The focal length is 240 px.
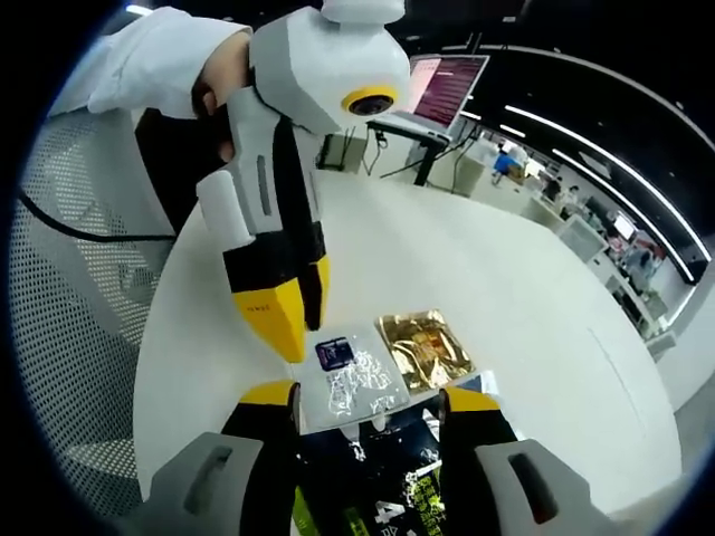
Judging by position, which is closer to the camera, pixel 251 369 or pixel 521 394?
pixel 251 369

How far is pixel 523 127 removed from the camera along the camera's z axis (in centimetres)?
354.7

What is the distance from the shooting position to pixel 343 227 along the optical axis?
26.7cm

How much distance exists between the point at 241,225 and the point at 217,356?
0.091m

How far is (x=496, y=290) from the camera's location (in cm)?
26.3

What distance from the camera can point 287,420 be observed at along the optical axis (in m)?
0.070

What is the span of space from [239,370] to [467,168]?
3.576 meters

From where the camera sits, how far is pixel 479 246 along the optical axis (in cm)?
34.8

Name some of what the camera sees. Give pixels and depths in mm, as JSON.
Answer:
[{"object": "dark sachet", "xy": [380, 469], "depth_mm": 93}, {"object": "bench", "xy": [536, 302], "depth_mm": 278}]

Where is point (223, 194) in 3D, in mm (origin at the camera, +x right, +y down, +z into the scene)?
(-54, -30, 70)

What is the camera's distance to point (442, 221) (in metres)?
0.376

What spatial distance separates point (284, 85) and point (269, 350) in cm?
14.2

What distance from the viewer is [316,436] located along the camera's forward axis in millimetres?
101

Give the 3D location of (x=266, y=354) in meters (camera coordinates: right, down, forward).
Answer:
(-0.065, 0.047, 0.130)

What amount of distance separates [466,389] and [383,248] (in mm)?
167

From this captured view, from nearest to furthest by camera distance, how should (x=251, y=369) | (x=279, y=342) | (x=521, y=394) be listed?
(x=279, y=342), (x=251, y=369), (x=521, y=394)

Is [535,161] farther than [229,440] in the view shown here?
Yes

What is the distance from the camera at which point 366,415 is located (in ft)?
0.390
